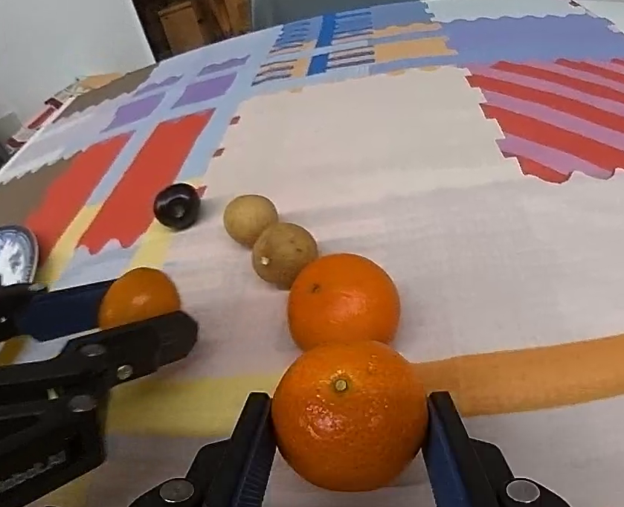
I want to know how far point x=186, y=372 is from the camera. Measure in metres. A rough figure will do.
about 0.18 m
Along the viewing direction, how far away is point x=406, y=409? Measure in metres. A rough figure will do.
about 0.10 m
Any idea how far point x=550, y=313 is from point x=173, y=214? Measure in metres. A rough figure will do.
about 0.20 m
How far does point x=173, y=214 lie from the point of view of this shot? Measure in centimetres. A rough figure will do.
about 25 cm
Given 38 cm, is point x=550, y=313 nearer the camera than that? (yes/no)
yes
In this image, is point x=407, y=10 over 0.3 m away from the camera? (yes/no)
yes
